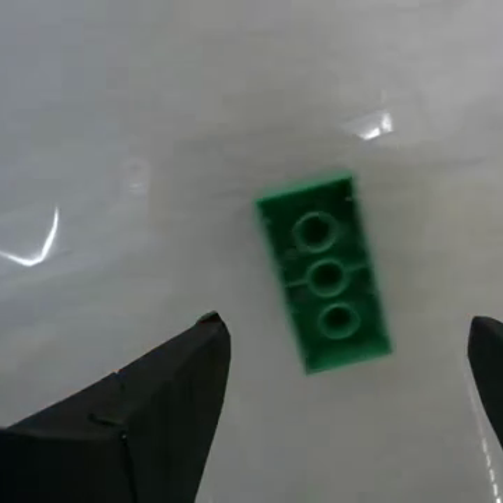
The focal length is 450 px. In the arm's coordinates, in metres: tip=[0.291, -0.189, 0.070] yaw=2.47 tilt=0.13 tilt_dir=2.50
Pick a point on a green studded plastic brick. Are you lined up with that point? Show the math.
Green studded plastic brick: at (309, 211)
Spot straight below the gripper: (327, 275)
Offset right in the picture ≈ -0.006 m
Offset up in the picture ≈ 0.020 m
Picture right, in the arm's axes = (cos(yaw), sin(yaw)) = (cos(2.47), sin(2.47)) = (-0.783, 0.622)
Picture up, in the arm's axes = (-sin(yaw), cos(yaw)) = (-0.622, -0.783)
Move = offset right * picture right + offset up * picture up = -0.006 * (-0.783, 0.622) + 0.020 * (-0.622, -0.783) = (-0.008, -0.019) m
Goal = tip + move = (0.291, -0.189) + (-0.008, -0.019) = (0.283, -0.208) m
Length of the move = sqrt((-0.008)^2 + (-0.019)^2) = 0.021 m
Lined up (within 0.02 m)? 0.021 >= 0.02, so no
